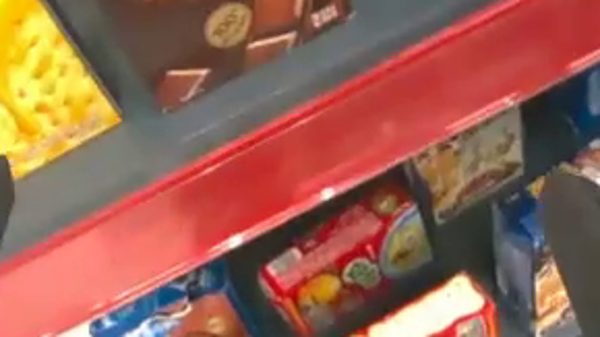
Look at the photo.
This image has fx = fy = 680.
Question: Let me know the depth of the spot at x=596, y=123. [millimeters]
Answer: about 659 millimeters

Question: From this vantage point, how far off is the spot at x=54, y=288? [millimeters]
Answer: about 272 millimeters

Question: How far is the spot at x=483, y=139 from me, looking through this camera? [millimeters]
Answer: about 653 millimeters

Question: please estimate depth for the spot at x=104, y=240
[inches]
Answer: about 10.6 inches

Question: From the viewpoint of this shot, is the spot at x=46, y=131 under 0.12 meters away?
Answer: no

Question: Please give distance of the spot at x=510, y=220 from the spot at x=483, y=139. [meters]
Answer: about 0.151 meters

